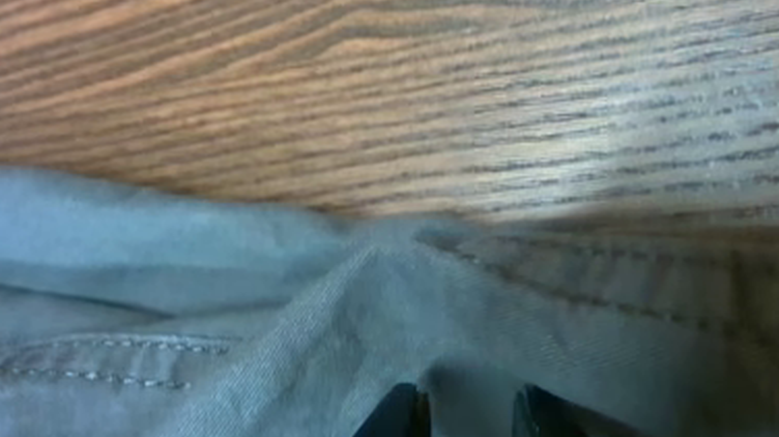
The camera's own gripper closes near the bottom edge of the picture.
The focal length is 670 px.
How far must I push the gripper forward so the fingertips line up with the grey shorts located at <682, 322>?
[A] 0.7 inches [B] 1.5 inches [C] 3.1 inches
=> [A] 0.7 inches
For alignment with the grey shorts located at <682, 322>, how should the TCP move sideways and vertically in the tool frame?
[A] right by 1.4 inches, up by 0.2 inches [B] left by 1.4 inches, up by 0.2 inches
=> [A] right by 1.4 inches, up by 0.2 inches
